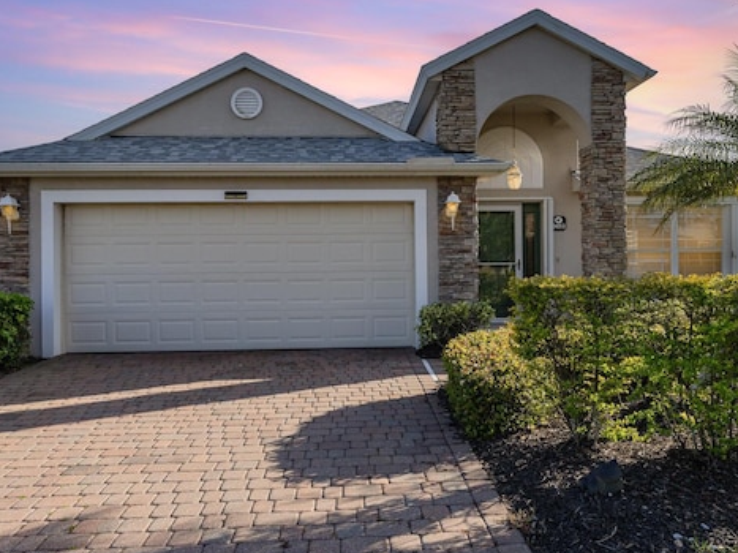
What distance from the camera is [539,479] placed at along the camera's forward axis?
4.18 m

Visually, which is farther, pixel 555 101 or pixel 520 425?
pixel 555 101

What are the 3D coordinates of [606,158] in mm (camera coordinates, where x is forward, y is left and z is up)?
(10559, -4343, 2159)

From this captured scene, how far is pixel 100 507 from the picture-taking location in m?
4.04

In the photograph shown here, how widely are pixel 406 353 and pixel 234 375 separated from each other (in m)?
2.73

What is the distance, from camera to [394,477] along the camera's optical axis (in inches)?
174

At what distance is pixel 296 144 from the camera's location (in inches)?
412

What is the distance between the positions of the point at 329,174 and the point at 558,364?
5726 mm

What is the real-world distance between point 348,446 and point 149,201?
6093mm

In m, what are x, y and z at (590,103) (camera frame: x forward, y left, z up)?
(10.55, -4.06, 3.18)

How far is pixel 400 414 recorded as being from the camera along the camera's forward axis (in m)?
6.09

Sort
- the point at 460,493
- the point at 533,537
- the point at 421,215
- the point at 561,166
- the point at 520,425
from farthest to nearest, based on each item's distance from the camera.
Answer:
the point at 561,166
the point at 421,215
the point at 520,425
the point at 460,493
the point at 533,537

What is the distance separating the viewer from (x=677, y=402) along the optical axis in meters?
4.37

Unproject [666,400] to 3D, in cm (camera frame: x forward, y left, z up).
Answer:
(421, -215, -89)

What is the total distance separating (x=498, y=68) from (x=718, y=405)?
7916 mm

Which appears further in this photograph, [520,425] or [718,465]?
[520,425]

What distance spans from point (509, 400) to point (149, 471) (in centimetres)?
300

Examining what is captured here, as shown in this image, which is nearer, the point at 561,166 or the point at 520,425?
the point at 520,425

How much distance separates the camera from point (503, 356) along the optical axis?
5.73m

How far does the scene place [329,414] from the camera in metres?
6.15

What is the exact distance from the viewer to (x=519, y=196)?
39.7ft

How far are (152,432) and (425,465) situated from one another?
2726 millimetres

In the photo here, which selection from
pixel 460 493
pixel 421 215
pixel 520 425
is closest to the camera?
pixel 460 493
